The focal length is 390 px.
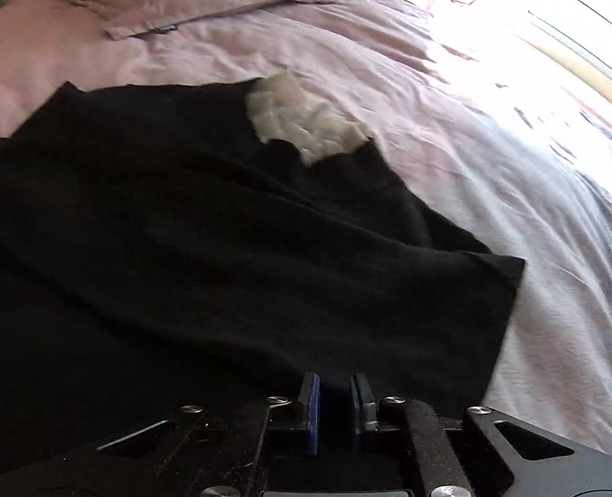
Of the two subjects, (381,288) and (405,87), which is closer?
(381,288)

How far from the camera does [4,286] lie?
17.6 centimetres

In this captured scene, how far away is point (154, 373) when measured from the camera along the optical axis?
6.75 inches

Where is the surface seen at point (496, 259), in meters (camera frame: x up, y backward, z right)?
(-0.006, -0.263, 0.139)

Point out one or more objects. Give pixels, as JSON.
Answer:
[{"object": "bright window", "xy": [599, 4]}]

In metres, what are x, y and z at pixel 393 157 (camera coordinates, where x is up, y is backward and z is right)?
(0.086, -0.355, 0.080)

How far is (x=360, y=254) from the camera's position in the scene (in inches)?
9.77

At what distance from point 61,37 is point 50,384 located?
49.1 cm

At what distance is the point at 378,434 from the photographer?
0.287 feet

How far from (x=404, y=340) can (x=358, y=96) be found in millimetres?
318

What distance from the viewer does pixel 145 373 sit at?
17.0cm

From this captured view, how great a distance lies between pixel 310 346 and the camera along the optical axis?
0.199 m

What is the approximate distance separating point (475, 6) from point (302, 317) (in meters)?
2.201

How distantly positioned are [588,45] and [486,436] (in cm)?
249.3

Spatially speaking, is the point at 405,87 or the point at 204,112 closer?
the point at 204,112

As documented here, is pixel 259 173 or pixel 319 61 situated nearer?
pixel 259 173

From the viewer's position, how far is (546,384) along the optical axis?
0.731 ft

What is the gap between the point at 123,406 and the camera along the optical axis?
0.156 m
